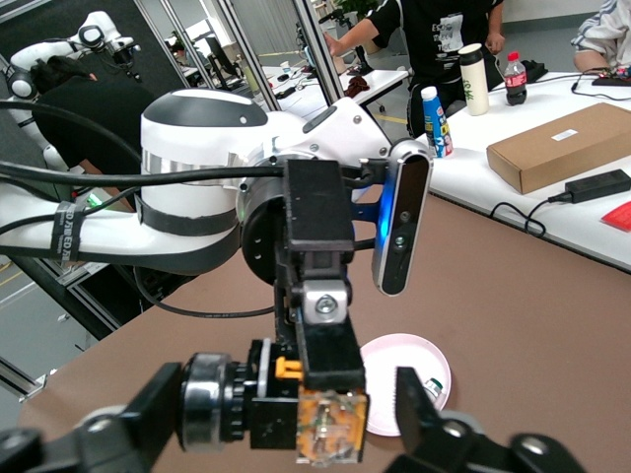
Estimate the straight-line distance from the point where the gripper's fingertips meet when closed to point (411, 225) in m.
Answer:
0.132

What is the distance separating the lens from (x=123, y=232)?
1.070 ft

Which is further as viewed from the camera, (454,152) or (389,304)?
(454,152)

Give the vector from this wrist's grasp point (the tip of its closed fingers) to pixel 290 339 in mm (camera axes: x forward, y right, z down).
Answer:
(27, -3, -9)

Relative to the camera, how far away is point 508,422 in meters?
0.535

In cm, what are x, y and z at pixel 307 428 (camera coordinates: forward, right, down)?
(15.1, -0.4, 7.6)

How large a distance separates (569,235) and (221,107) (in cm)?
73.8

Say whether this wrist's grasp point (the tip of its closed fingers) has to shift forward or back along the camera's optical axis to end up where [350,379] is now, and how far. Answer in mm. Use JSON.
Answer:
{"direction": "back", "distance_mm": 18}

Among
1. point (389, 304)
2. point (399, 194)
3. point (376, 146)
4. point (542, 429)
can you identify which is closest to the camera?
point (399, 194)

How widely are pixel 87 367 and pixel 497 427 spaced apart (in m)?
1.006

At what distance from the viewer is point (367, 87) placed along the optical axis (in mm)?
1951

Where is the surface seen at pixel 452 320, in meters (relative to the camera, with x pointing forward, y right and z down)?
(0.699, 0.247, 0.152)

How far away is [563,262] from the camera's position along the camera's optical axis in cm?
70.3

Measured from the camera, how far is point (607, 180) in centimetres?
79.0

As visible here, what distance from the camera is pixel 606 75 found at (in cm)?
113.8

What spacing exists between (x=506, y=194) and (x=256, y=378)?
0.909 meters

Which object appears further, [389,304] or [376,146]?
[389,304]

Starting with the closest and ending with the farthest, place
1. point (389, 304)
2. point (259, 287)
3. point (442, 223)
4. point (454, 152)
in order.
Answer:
1. point (389, 304)
2. point (442, 223)
3. point (259, 287)
4. point (454, 152)

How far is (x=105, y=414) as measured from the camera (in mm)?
113

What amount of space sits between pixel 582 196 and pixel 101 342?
127.2cm

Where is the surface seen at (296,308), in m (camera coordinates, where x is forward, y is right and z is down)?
(0.172, -0.010, 0.032)

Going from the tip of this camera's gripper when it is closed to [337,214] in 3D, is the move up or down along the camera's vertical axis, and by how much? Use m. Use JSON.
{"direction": "up", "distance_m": 0.071}

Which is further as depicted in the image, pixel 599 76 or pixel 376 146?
pixel 599 76

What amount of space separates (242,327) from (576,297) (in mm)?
681

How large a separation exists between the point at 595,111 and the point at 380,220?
971 millimetres

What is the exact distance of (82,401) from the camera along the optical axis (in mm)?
917

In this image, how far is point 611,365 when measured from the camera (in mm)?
540
